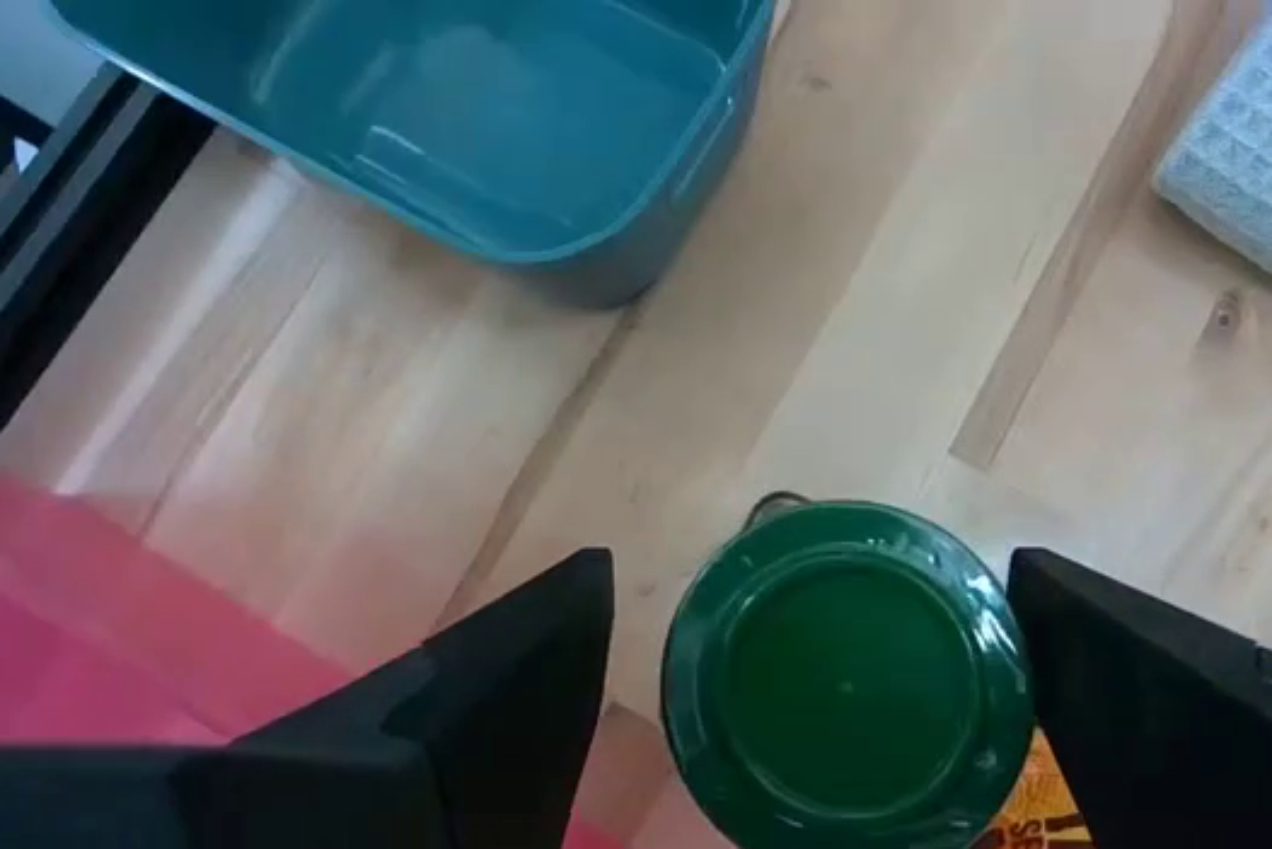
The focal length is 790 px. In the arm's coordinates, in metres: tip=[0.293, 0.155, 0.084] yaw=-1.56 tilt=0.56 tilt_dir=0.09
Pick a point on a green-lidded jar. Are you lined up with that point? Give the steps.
Green-lidded jar: at (850, 685)
Going straight down, the gripper lands at: (814, 579)
Error right in the image ~ 0.004 m
Error up in the image ~ -0.012 m
Image right, in the arm's axes = (cos(yaw), sin(yaw)) = (cos(-1.56), sin(-1.56)) = (0.011, -1.000)
Image up, in the arm's axes = (-sin(yaw), cos(yaw)) = (1.000, 0.011)
Move = error right * image right + error up * image up = 0.004 * (0.011, -1.000) + (-0.012) * (1.000, 0.011) = (-0.012, -0.004) m
Target = tip + move = (0.293, 0.155) + (-0.012, -0.004) = (0.281, 0.151) m
Length of the move = sqrt((-0.012)**2 + (-0.004)**2) = 0.013 m
Lined up (within 0.02 m)? 0.013 < 0.02, so yes
